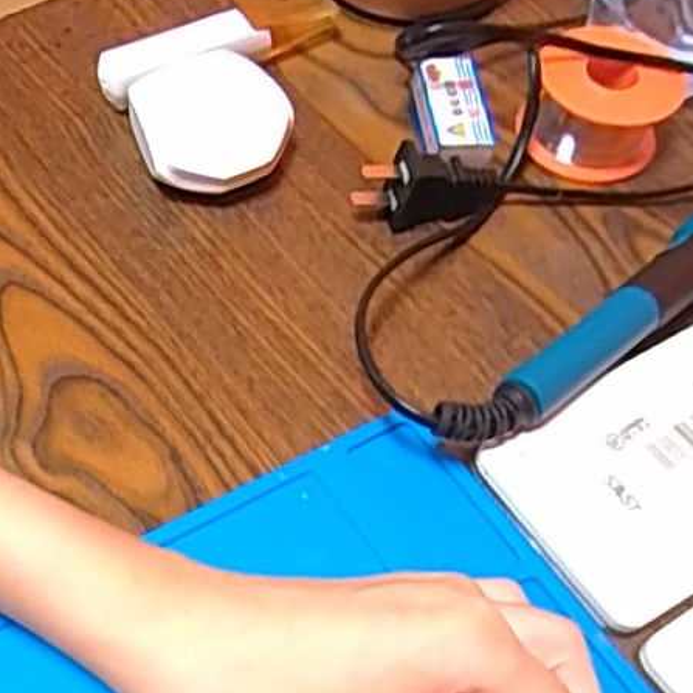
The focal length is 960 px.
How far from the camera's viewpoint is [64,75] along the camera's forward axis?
0.410 m

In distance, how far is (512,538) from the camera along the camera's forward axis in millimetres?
299

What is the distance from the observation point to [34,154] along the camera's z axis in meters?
0.381

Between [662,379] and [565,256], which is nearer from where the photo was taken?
[662,379]

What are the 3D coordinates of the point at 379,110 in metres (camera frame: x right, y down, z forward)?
(0.010, -0.093, 0.421)

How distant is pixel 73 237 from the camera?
356 millimetres

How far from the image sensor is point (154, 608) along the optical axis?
0.220 m

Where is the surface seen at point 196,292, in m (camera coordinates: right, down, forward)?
(-0.055, -0.019, 0.348)

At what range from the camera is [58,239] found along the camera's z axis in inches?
13.98

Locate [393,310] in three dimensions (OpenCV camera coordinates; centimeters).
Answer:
(1.5, -1.1, 35.1)

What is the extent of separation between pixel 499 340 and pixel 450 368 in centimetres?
2.2

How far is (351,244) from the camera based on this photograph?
37.2 cm

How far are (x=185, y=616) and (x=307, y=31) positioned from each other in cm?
29.3

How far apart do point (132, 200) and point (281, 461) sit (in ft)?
0.419

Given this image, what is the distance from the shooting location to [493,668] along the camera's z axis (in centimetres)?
21.2

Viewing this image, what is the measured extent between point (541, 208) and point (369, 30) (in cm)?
11.7

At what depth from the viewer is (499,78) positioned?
452 millimetres

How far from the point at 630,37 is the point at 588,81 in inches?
1.12

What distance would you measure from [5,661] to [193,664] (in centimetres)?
7.1
